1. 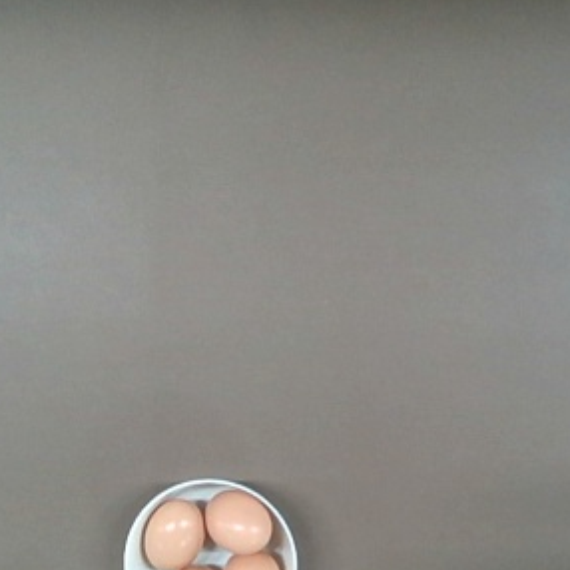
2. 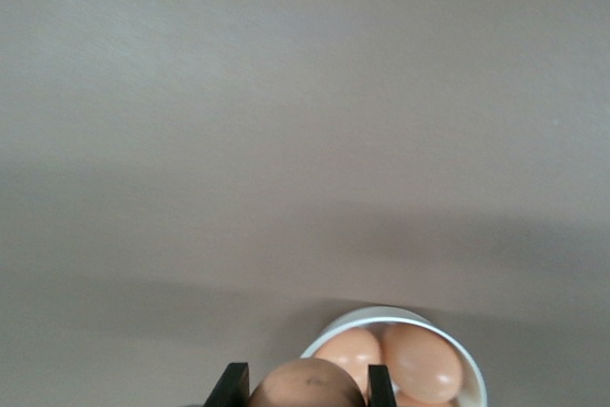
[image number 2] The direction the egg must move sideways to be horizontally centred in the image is left.
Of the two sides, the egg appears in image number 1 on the left.
